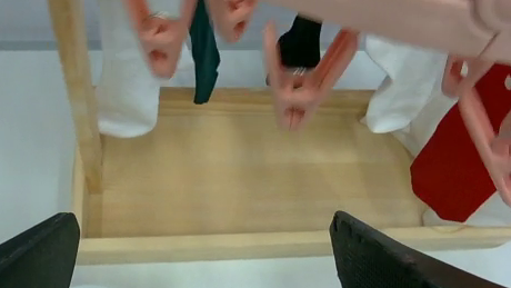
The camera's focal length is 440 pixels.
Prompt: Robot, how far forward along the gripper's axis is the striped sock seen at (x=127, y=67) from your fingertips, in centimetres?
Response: 26.9 centimetres

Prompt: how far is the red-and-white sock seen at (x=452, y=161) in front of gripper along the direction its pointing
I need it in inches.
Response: 7.7 inches

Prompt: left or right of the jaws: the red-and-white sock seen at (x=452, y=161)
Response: right

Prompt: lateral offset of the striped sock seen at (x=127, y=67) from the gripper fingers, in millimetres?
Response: left 72 millimetres

